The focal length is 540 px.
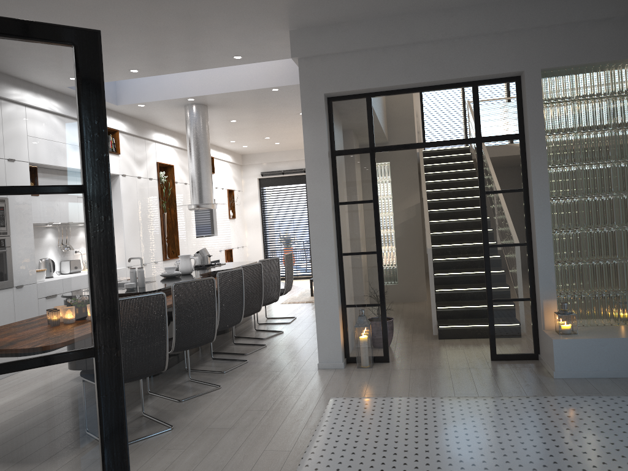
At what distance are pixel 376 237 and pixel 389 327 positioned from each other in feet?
3.88

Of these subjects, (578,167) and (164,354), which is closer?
(164,354)

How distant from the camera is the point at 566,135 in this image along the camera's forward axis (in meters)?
5.02

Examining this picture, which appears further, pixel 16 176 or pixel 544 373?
pixel 544 373

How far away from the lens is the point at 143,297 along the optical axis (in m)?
3.89

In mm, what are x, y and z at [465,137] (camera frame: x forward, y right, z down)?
(5269, 1471, -816)

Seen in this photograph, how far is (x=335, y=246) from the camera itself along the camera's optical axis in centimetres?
538

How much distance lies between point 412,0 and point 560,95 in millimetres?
1619

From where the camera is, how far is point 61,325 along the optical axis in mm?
1615

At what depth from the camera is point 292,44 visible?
5338 millimetres

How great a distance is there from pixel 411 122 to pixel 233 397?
3.06 meters

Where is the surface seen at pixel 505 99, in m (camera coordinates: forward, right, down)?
(5.19, 1.83, -1.16)

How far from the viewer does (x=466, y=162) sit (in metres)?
9.88

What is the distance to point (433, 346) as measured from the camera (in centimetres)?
595

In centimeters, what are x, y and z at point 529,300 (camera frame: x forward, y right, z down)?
(517, 205, 75)

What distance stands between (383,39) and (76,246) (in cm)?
419

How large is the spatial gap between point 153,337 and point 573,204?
3.84 m

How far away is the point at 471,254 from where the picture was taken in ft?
25.0

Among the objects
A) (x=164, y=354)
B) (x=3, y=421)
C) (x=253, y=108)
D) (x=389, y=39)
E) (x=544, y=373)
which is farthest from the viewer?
(x=253, y=108)

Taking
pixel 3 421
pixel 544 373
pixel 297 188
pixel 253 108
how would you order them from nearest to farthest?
pixel 3 421 < pixel 544 373 < pixel 253 108 < pixel 297 188

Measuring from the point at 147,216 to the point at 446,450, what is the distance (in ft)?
23.2

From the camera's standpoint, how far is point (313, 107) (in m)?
5.36
